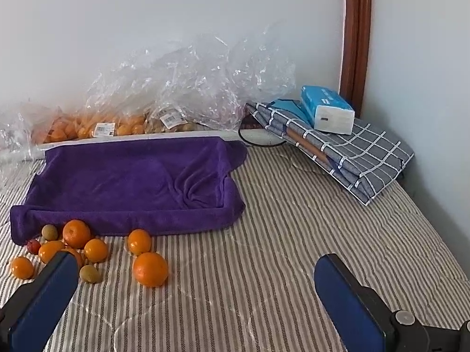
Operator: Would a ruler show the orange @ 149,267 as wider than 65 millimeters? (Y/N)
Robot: N.
